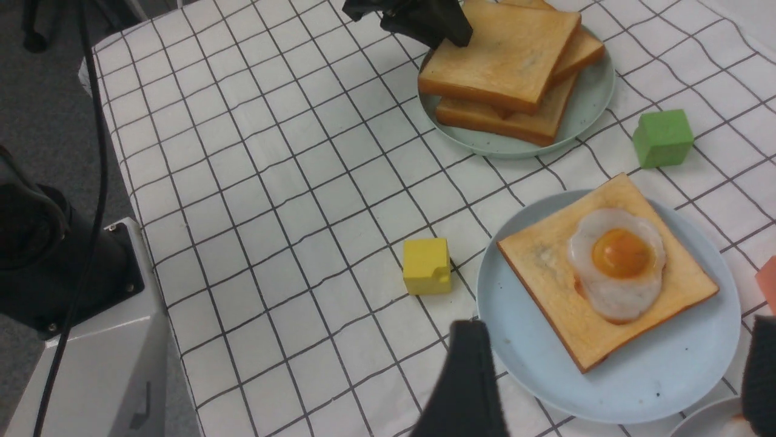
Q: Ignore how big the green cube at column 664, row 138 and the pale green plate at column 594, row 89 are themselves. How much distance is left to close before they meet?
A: 4 centimetres
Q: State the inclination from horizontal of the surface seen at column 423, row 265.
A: 2 degrees
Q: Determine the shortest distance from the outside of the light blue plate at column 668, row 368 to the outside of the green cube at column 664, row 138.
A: 5 centimetres
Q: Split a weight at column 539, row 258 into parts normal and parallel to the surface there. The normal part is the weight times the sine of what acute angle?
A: 80 degrees
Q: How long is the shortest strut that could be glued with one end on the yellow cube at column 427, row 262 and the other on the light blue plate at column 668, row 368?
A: 2 centimetres
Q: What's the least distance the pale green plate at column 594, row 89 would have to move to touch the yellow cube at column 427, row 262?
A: 10 centimetres
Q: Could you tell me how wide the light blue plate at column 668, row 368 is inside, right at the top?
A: 18 centimetres
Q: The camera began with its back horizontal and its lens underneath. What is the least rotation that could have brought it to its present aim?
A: 33 degrees
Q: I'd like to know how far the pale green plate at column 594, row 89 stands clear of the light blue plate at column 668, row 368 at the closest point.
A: 5 centimetres
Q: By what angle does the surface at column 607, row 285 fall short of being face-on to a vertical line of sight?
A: 16 degrees
